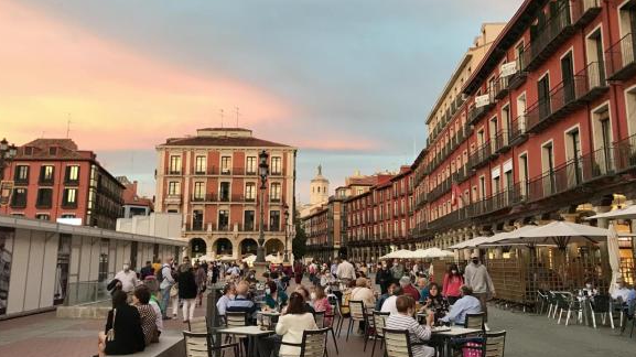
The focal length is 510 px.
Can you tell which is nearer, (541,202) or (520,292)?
(520,292)

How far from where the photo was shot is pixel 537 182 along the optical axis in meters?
23.7

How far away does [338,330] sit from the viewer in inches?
497

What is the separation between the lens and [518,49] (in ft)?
88.3

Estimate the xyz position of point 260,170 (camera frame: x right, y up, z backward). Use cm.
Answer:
(-240, 34, -2107)

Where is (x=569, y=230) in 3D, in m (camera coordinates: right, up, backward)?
(7.13, -1.49, -14.46)

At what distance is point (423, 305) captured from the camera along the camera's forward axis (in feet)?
37.5

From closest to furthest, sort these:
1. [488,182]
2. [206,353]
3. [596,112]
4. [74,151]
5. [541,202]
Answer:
[206,353], [596,112], [541,202], [488,182], [74,151]

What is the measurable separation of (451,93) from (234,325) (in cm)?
3973

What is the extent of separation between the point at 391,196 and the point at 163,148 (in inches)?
1295

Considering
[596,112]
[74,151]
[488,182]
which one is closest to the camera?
[596,112]

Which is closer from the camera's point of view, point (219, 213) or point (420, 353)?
point (420, 353)

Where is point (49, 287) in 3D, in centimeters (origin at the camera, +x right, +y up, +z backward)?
(-903, -365, -1680)

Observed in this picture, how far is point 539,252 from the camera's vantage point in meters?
17.5

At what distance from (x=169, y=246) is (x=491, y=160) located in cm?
2184

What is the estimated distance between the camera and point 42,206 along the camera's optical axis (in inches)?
2257

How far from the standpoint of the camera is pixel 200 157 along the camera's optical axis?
208 ft

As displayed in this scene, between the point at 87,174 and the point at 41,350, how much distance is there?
53.0m

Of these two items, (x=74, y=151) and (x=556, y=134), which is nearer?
(x=556, y=134)

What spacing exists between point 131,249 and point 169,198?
3735cm

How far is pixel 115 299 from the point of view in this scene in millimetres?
6594

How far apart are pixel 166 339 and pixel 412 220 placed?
58.7 metres

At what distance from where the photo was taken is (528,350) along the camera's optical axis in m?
9.81
